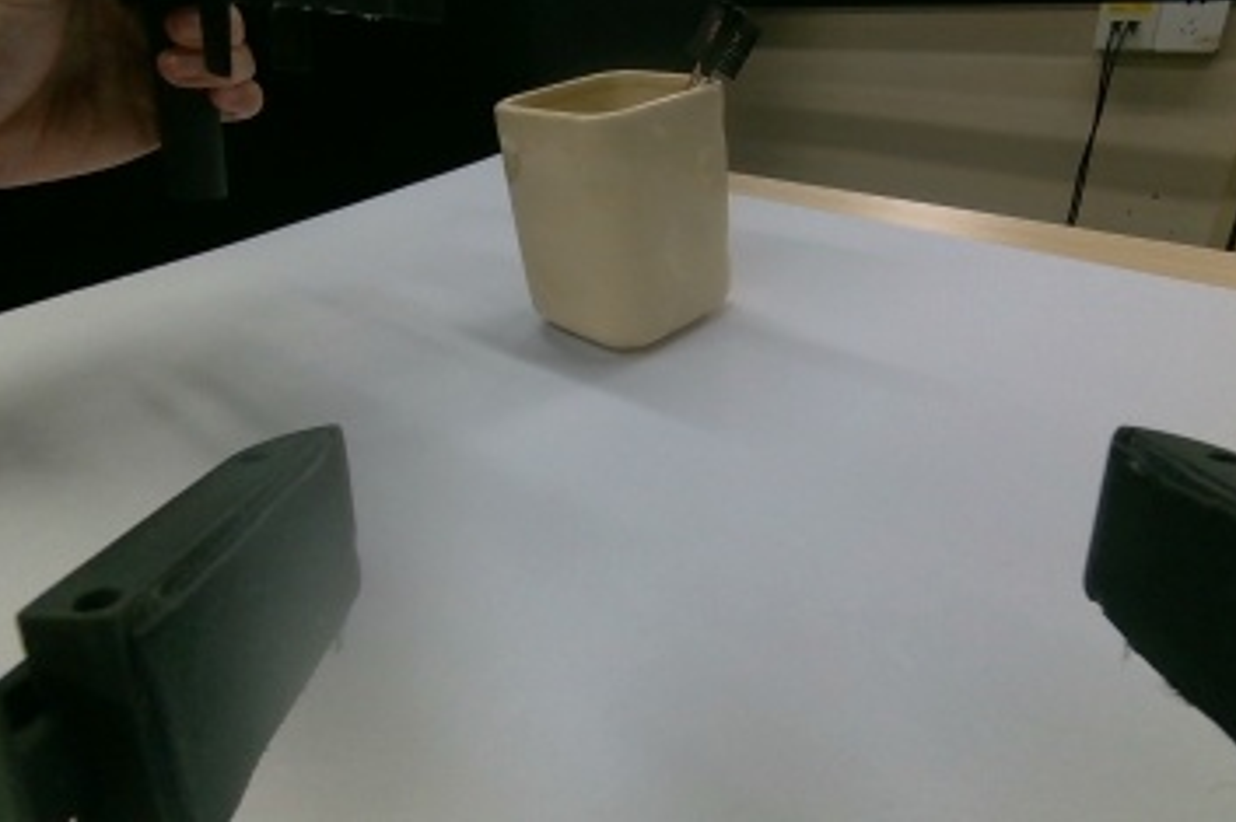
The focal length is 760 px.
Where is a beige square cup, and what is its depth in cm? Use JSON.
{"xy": [610, 134], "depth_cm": 30.0}
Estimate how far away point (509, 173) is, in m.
0.34
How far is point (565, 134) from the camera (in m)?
0.31
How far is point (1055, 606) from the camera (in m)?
0.21
